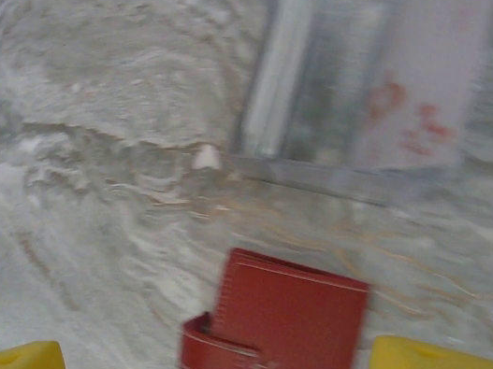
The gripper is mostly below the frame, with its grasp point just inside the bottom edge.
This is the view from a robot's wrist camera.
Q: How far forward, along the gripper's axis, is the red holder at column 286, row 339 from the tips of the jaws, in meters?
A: 0.061 meters
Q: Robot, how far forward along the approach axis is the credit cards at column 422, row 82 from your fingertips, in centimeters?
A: 7.4 centimeters
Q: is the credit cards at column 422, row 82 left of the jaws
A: nope
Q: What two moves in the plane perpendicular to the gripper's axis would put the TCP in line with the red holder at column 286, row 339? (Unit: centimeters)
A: 3.4 centimeters right, 5.3 centimeters down
